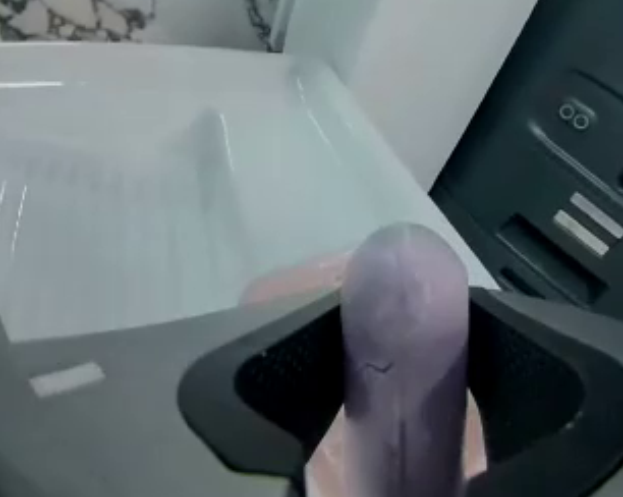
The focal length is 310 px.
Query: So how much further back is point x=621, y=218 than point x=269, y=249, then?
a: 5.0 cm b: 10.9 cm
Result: b
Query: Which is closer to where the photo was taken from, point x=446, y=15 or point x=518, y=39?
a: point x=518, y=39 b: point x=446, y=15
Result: b
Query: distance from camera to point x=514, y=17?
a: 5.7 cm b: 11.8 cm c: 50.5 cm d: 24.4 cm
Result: d
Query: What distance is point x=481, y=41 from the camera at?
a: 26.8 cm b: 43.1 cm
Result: a
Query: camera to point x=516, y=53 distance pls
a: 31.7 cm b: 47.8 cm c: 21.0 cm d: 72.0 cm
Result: a
